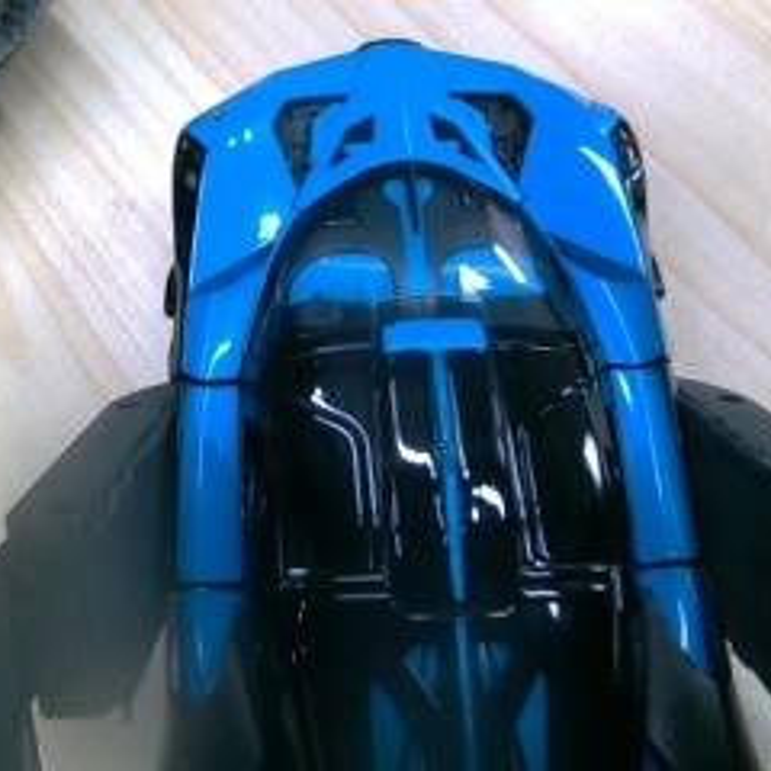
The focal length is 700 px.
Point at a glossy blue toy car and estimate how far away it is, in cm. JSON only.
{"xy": [444, 615], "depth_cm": 6.3}
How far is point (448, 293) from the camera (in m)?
0.080
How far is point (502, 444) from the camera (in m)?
0.070
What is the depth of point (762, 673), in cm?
6.9
